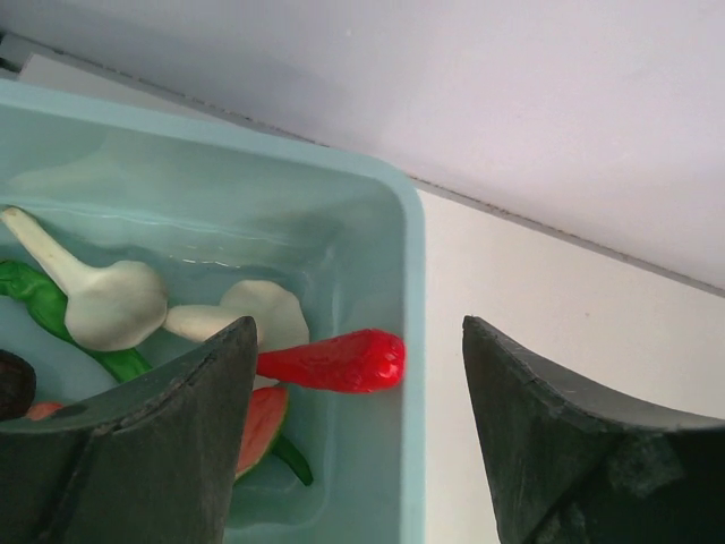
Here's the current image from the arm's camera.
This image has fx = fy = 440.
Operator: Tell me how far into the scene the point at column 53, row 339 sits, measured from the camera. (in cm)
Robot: Somewhere near 27.8 centimetres.
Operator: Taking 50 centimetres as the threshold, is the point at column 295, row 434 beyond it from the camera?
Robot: No.
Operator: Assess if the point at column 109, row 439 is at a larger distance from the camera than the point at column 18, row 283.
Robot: No.
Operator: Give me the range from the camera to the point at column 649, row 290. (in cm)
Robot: I'd estimate 46.9 centimetres.
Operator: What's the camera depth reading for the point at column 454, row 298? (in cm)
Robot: Maybe 38.8 centimetres.
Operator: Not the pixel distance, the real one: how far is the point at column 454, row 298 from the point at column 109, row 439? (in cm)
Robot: The distance is about 34.5 centimetres.
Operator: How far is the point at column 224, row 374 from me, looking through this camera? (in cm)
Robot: Close to 11.3 centimetres.
